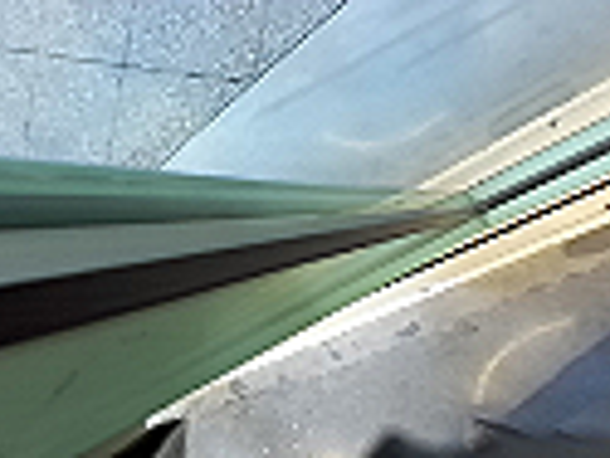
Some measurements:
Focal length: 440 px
(1) Tell me how far into the scene the spot at pixel column 373, row 343 sits, measured from the camera. I need it in cm.
Solution: 113.3 cm.
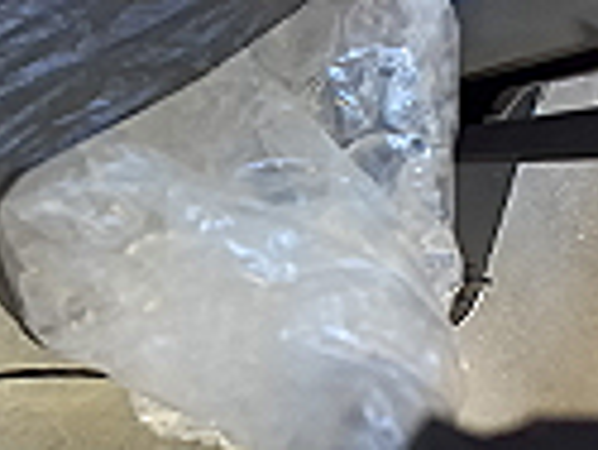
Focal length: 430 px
(2) Tell me how far into the scene the spot at pixel column 533, row 423 sits, measured from the camera. I need it in cm.
Solution: 8.3 cm.
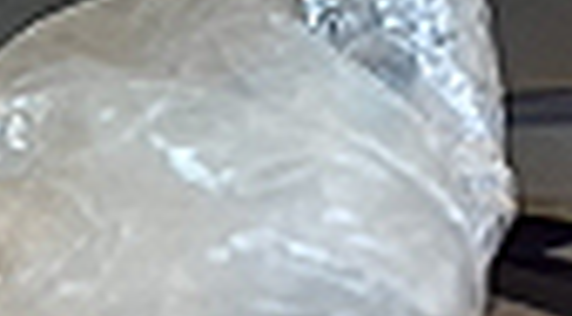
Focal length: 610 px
(3) Tell me how far into the scene the spot at pixel column 373, row 16 sits, measured from the camera. I need it in cm.
Solution: 16.2 cm.
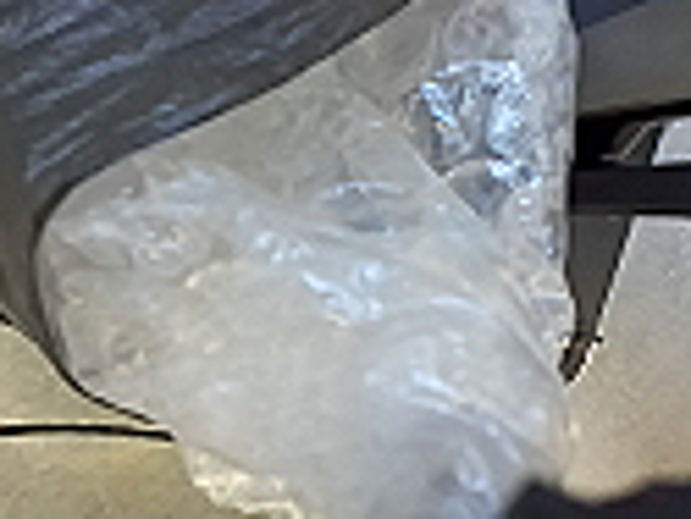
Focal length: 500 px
(4) Tell me how far into the scene the spot at pixel column 688, row 328 sits, measured from the camera. I need it in cm.
Solution: 103.0 cm.
